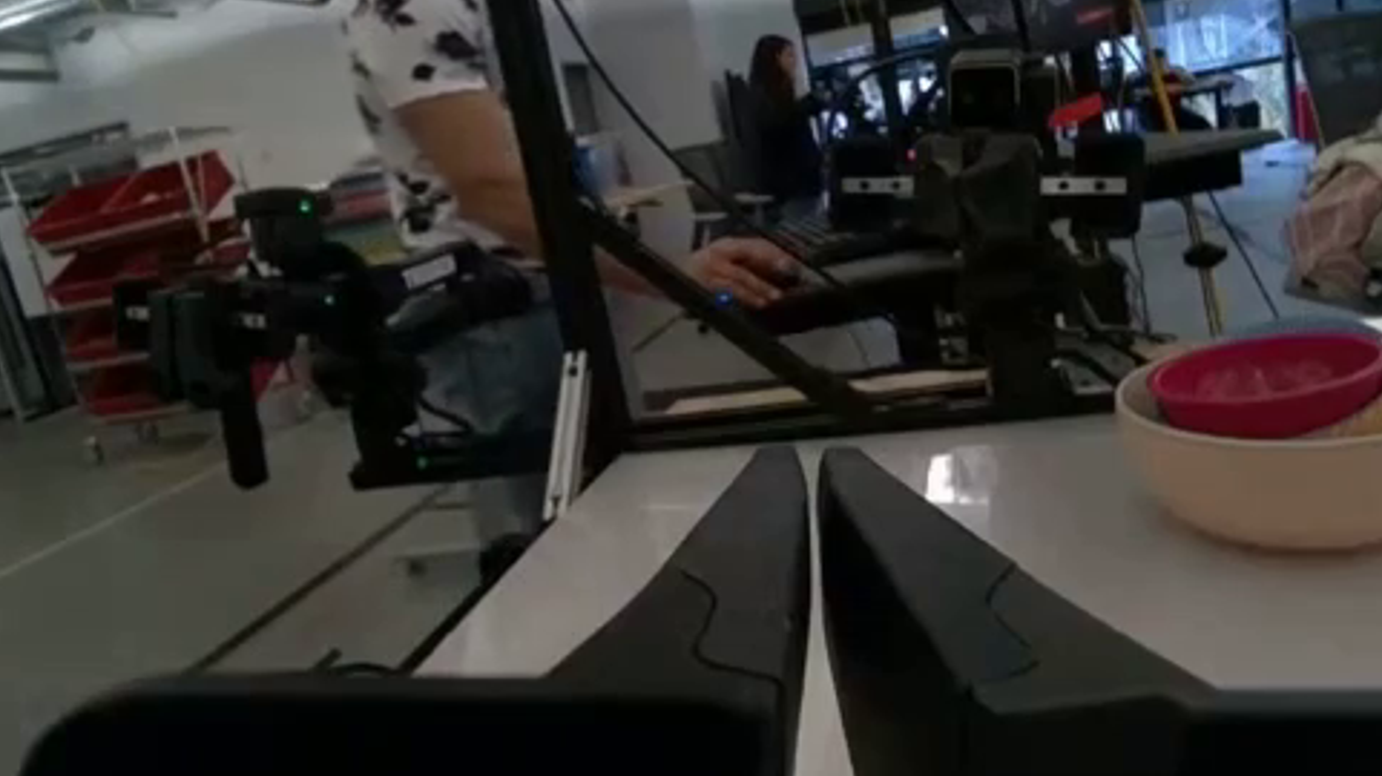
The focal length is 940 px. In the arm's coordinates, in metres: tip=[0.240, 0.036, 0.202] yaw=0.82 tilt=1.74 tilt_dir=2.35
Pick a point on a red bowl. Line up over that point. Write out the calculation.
Red bowl: pixel (1294, 403)
Going straight down, the gripper lands: below the image
Offset right in the image ≈ 0.254 m
Offset up in the image ≈ 0.336 m
Image right, in the arm's axes = (cos(yaw), sin(yaw)) = (cos(0.82), sin(0.82)) = (0.682, 0.731)
Image up, in the arm's axes = (-sin(yaw), cos(yaw)) = (-0.731, 0.682)
Move = offset right · image right + offset up · image up = 0.254 · (0.682, 0.731) + 0.336 · (-0.731, 0.682) = (-0.072, 0.415) m
Target = tip + move = (0.240, 0.036) + (-0.072, 0.415) = (0.168, 0.451) m
Distance to move = √((-0.072)² + 0.415²) = 0.421 m
Lined up before moving (within 0.02 m)? 0.421 ≥ 0.02, so no
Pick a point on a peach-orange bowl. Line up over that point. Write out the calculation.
Peach-orange bowl: pixel (1337, 492)
Going straight down, the gripper lands: below the image
Offset right in the image ≈ 0.255 m
Offset up in the image ≈ 0.309 m
Image right, in the arm's axes = (cos(yaw), sin(yaw)) = (cos(0.82), sin(0.82)) = (0.682, 0.731)
Image up, in the arm's axes = (-sin(yaw), cos(yaw)) = (-0.731, 0.682)
Move = offset right · image right + offset up · image up = 0.255 · (0.682, 0.731) + 0.309 · (-0.731, 0.682) = (-0.052, 0.397) m
Target = tip + move = (0.240, 0.036) + (-0.052, 0.397) = (0.188, 0.433) m
Distance to move = √((-0.052)² + 0.397²) = 0.400 m
Lined up before moving (within 0.02 m)? 0.400 ≥ 0.02, so no
